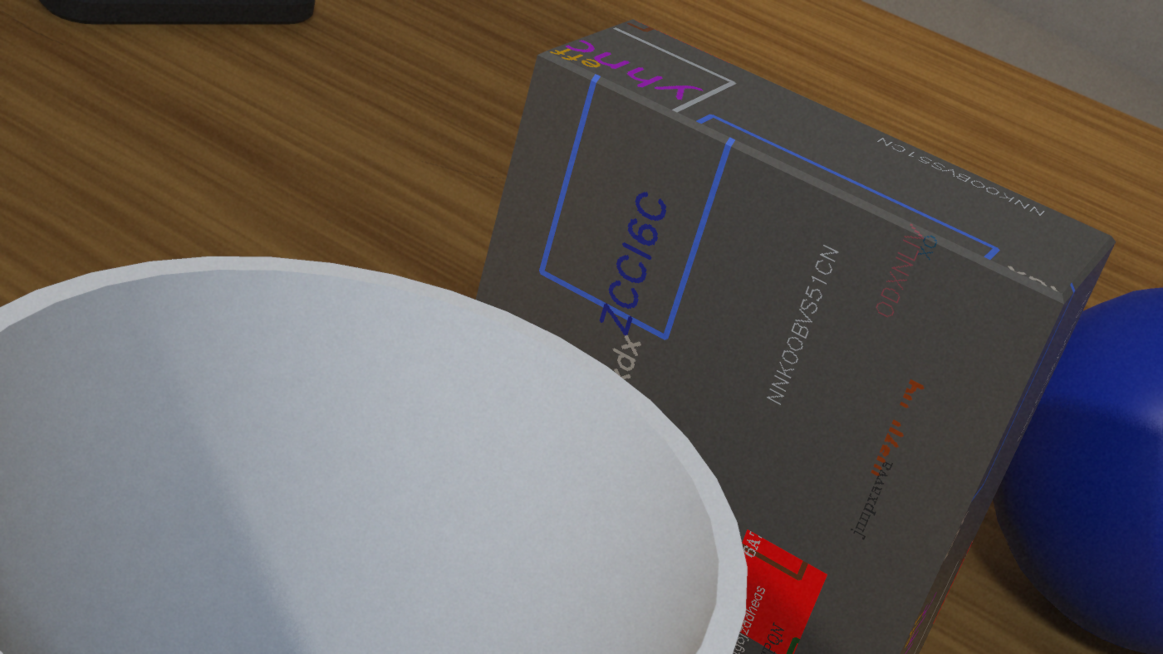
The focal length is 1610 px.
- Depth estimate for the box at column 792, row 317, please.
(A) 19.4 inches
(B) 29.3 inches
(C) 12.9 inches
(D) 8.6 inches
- D
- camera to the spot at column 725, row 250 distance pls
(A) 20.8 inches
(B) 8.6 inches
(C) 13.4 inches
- B
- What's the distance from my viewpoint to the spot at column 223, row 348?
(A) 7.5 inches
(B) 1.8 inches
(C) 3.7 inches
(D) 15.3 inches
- A
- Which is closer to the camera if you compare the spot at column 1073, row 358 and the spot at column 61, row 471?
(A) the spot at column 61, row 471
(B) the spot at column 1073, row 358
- A
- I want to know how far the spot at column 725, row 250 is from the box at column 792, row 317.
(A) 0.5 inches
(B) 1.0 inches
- A
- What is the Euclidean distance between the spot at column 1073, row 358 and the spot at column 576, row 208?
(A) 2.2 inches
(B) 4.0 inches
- B
